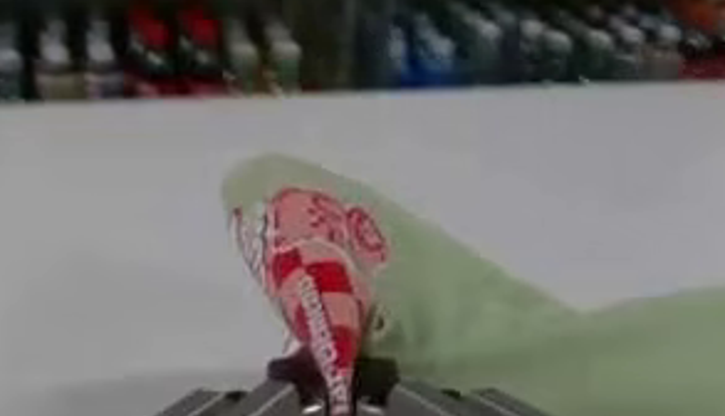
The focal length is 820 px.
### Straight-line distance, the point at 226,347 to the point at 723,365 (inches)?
8.3 inches

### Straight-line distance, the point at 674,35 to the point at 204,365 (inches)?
53.5 inches

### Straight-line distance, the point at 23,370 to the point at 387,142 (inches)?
10.8 inches

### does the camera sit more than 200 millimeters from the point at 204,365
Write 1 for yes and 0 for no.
1

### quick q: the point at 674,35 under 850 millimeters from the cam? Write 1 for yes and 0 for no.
0

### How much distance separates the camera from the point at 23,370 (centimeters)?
31.2 centimeters

